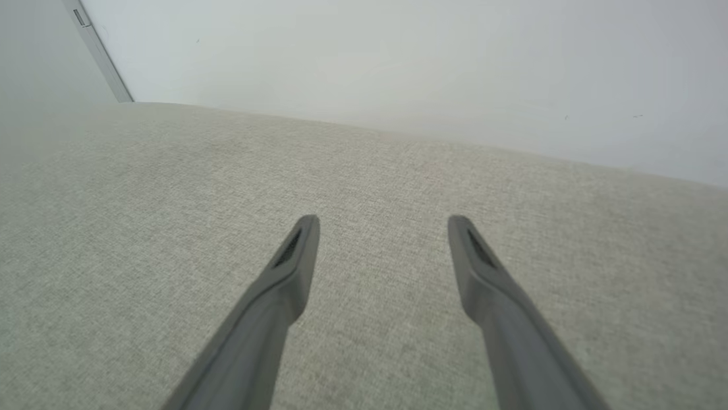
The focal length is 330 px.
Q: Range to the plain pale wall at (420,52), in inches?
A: Roughly 16 in from the viewpoint.
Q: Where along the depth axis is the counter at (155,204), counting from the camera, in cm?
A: Depth: 23 cm.
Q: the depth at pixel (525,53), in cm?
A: The camera is 36 cm from pixel (525,53).
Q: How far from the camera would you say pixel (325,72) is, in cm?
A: 51 cm.
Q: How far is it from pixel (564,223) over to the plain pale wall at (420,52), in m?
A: The distance is about 0.32 m.
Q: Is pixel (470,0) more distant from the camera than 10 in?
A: Yes.
